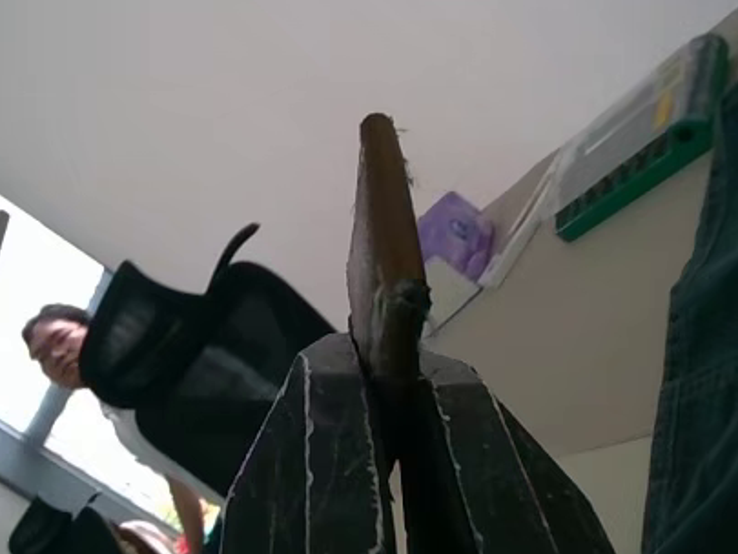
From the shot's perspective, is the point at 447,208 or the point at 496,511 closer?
the point at 496,511

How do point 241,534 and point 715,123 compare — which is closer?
point 241,534

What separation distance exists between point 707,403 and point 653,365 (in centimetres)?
6.0

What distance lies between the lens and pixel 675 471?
0.30m

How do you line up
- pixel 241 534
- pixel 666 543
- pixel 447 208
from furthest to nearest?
pixel 447 208 → pixel 666 543 → pixel 241 534

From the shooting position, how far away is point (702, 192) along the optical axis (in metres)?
0.44

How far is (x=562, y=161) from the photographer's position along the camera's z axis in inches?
27.00

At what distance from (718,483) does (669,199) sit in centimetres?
26.0

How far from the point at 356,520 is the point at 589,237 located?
1.694 ft

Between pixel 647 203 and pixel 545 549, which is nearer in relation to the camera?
pixel 545 549

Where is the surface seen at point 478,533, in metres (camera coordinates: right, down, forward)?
(0.009, 0.022, 0.061)

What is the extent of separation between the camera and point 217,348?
1127 millimetres

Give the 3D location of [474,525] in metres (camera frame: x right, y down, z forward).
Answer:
(0.009, 0.021, 0.062)

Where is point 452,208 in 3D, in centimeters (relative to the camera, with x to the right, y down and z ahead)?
(8.7, -7.0, 74.5)

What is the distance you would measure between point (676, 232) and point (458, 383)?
0.40 meters

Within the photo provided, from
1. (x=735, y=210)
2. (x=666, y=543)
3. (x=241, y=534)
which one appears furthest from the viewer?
(x=735, y=210)

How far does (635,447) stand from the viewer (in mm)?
340

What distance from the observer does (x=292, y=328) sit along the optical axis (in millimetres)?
992

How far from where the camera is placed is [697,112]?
475 mm

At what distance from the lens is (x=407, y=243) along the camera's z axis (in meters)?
0.07

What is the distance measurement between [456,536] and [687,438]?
277mm

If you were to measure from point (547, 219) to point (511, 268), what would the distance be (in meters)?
0.06

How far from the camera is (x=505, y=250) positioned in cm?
67.6
